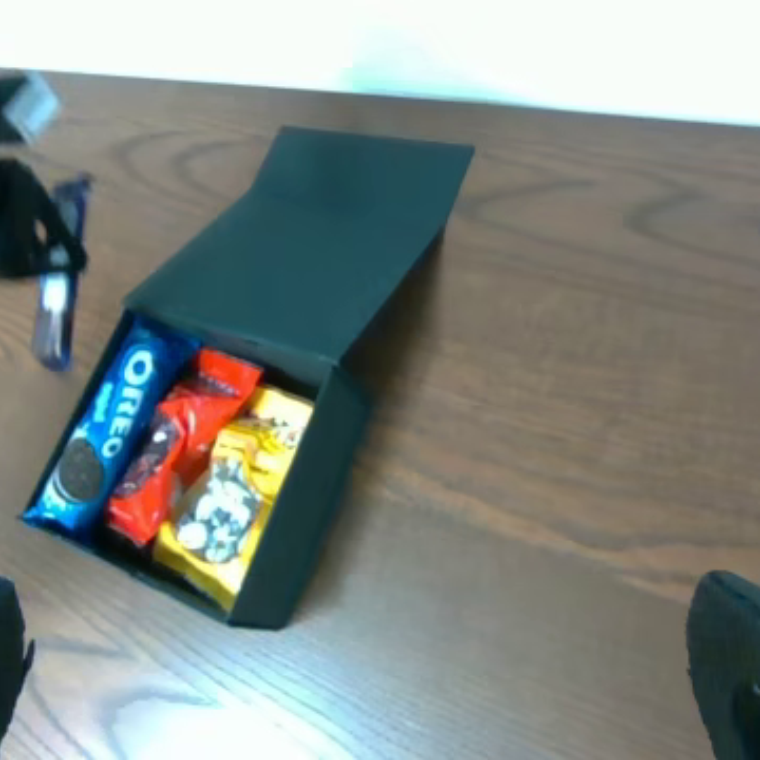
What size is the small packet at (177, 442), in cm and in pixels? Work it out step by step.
Real size ≈ 15.1 cm
Endpoints: (122, 533), (231, 357)
Size in the image = √((231 - 122)² + (533 - 357)²) = 207 px
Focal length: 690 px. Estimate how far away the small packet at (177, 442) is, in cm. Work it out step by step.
Depth = focal length × real size / size in the image = 690 × 15.1 / 207 = 50.3 cm
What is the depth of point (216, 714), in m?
0.482
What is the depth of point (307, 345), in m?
0.468
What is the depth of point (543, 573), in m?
0.444
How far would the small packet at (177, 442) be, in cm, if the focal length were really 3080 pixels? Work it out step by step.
Depth = focal length × real size / size in the image = 3080 × 15.1 / 207 = 224.7 cm
